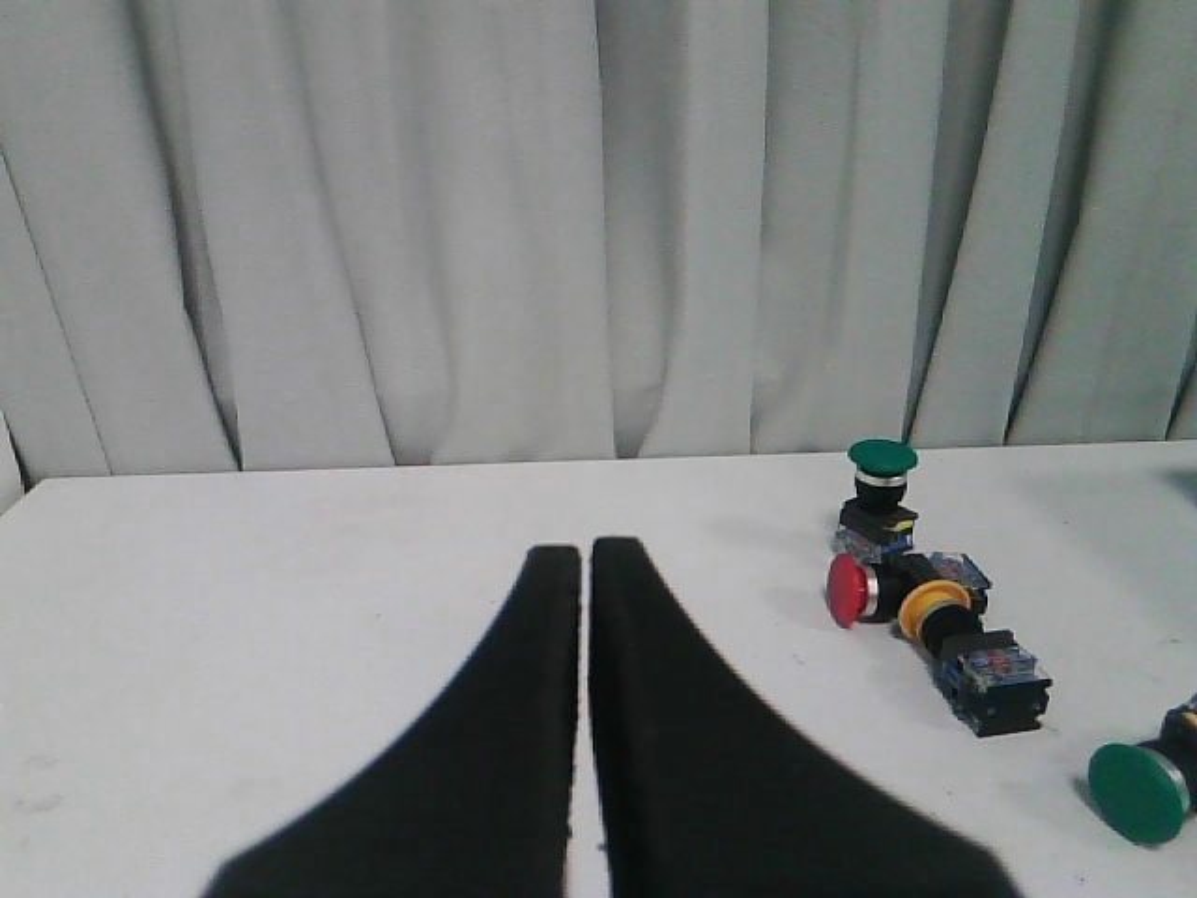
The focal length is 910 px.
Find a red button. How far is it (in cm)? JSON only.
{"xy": [846, 579], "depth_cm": 50.1}
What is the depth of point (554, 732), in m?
0.077
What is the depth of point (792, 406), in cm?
71.2
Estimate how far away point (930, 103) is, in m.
0.597
